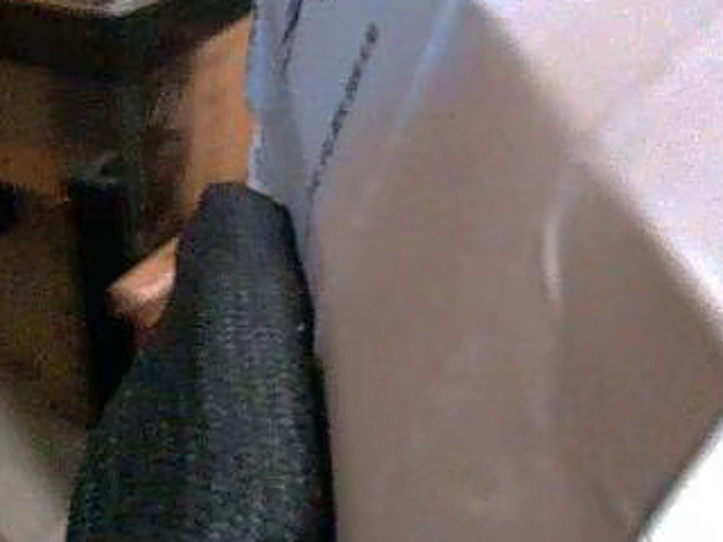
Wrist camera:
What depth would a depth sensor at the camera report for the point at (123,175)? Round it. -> I'd say 69 centimetres.
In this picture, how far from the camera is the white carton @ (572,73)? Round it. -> Roughly 6 centimetres from the viewpoint.
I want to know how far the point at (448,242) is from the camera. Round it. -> Roughly 7 centimetres from the viewpoint.
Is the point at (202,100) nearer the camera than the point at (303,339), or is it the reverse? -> The point at (303,339) is nearer the lens.
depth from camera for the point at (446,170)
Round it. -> Roughly 7 centimetres from the viewpoint.
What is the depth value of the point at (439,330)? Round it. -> That's 7 centimetres.
